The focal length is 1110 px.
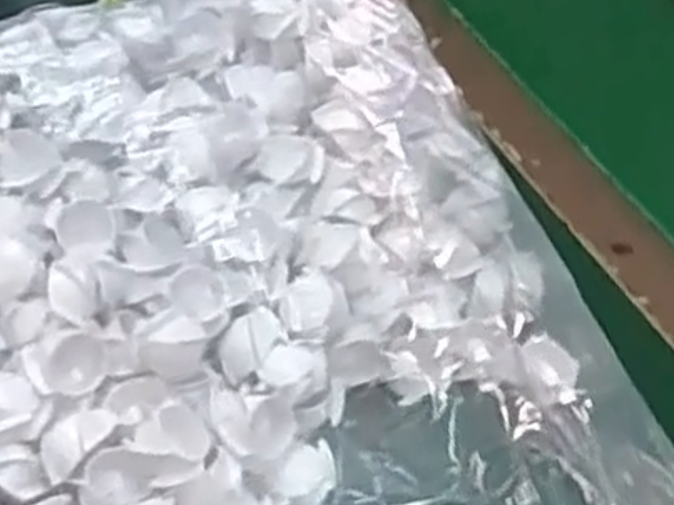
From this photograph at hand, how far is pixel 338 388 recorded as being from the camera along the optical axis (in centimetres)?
48.2

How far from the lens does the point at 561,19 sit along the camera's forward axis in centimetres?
84.1

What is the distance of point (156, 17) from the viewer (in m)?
0.536

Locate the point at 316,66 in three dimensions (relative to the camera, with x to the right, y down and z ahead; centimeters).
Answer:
(-0.9, -8.9, 52.7)

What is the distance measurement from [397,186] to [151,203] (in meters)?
0.109

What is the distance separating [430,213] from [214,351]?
4.63 inches

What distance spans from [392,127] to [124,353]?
15.6 centimetres

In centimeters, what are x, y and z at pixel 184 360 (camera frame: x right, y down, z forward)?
(-5.9, 4.2, 44.3)

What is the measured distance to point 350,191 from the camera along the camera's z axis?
19.65 inches

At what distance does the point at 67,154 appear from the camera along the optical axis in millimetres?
501

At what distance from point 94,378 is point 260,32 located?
180 mm

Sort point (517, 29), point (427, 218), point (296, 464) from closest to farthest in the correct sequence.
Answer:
point (296, 464) → point (427, 218) → point (517, 29)

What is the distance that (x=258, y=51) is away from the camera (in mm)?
531

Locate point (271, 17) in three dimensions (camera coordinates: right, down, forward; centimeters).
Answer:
(-3.1, -11.2, 52.4)

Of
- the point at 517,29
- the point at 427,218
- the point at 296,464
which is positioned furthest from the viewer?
the point at 517,29

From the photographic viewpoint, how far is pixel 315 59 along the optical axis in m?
0.527

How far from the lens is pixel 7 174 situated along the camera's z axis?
493 millimetres

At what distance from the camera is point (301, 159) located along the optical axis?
50.1cm

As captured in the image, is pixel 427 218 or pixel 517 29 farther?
pixel 517 29

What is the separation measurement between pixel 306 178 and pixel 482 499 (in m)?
0.229

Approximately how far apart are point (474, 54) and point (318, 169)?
0.217 m

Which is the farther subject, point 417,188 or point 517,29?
point 517,29
